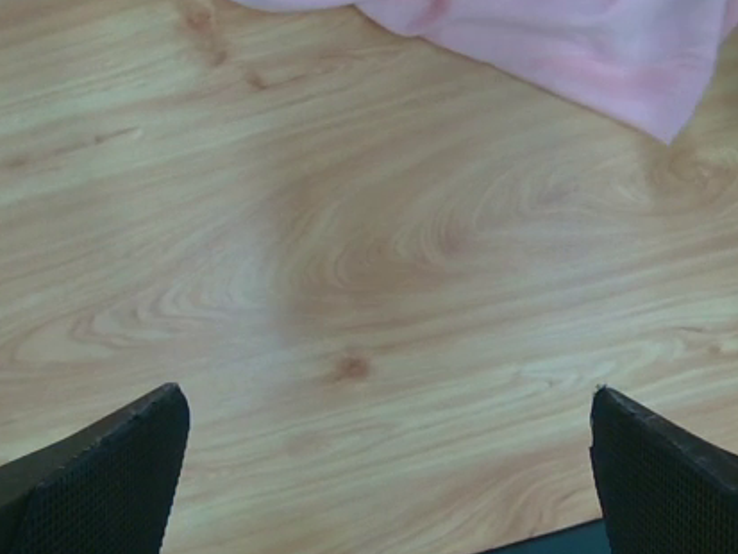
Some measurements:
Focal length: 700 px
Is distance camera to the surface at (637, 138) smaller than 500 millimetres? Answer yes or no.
Yes.

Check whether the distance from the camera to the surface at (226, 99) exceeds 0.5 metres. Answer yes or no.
No.

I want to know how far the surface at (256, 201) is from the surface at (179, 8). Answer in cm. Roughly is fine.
9 centimetres.

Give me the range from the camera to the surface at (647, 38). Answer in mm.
321 millimetres.

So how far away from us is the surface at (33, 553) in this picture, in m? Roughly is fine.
0.08 metres.

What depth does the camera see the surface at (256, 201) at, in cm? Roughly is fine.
33 centimetres.

